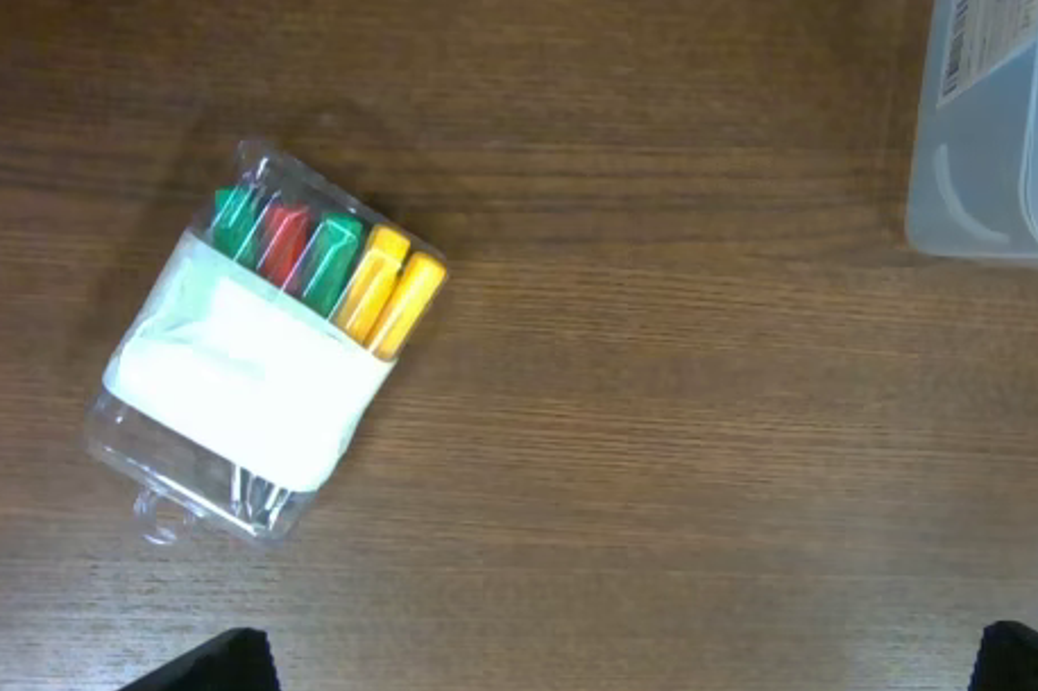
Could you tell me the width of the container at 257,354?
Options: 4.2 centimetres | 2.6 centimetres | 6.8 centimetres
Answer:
6.8 centimetres
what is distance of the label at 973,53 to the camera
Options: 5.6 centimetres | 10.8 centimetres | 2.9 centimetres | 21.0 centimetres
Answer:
21.0 centimetres
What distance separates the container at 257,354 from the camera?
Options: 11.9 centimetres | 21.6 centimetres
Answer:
21.6 centimetres
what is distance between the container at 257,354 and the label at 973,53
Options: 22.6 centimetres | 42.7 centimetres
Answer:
22.6 centimetres
